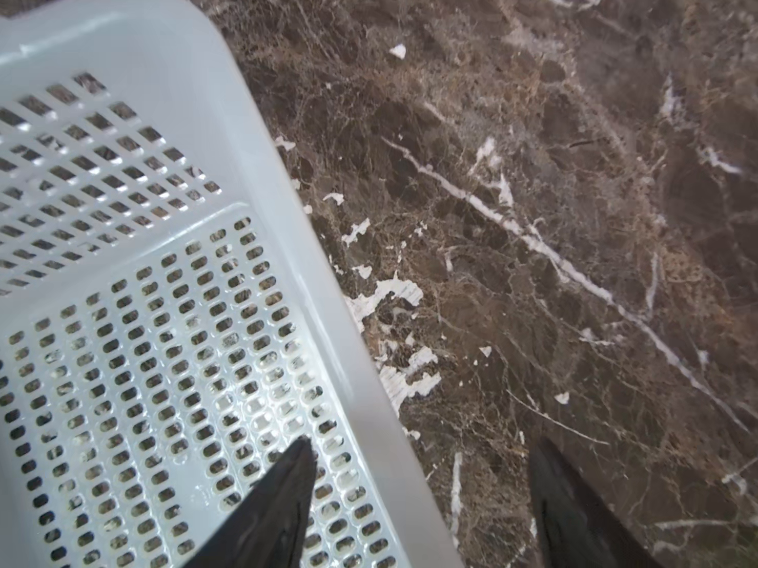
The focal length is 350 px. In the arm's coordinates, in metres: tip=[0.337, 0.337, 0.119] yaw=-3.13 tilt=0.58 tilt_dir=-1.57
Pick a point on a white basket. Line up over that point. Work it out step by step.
White basket: at (147, 340)
Spot straight below the gripper: (415, 375)
Error right in the image ≈ -0.161 m
Error up in the image ≈ 0.021 m
Image right, in the arm's axes = (cos(yaw), sin(yaw)) = (cos(-3.13), sin(-3.13)) = (-1.000, -0.012)
Image up, in the arm's axes = (-sin(yaw), cos(yaw)) = (0.012, -1.000)
Move = error right · image right + error up · image up = -0.161 · (-1.000, -0.012) + 0.021 · (0.012, -1.000) = (0.161, -0.019) m
Goal = tip + move = (0.337, 0.337) + (0.161, -0.019) = (0.498, 0.318) m
Distance to move = √(0.161² + (-0.019)²) = 0.162 m
Lined up before the move (within 0.02 m)? 0.162 ≥ 0.02, so no
